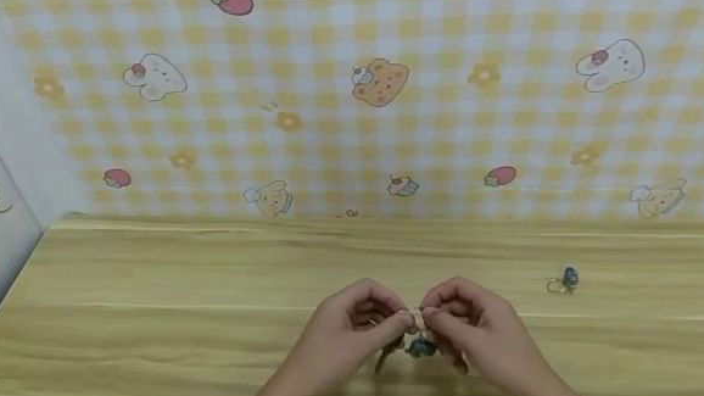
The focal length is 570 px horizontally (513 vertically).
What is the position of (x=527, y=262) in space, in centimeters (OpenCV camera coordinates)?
(22.0, 8.8, 74.8)

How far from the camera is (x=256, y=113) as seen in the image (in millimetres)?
667

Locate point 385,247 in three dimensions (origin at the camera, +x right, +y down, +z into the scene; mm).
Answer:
(44, 70, 769)

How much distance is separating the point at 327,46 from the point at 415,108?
0.138 metres

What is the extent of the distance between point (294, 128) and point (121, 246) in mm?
307

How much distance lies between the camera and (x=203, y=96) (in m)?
0.649

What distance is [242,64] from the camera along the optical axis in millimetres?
615

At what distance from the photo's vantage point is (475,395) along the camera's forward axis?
0.623 meters

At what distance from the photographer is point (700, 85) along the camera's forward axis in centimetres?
63.6

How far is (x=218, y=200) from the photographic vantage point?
78.5cm

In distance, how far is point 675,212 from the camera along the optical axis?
779 millimetres

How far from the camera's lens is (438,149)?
0.713m

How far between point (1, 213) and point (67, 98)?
0.654ft

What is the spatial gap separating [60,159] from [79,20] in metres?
0.236

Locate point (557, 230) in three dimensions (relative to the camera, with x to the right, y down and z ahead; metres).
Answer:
(0.275, 0.045, 0.794)

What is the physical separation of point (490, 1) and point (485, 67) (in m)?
0.086

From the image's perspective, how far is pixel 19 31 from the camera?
58.0 cm
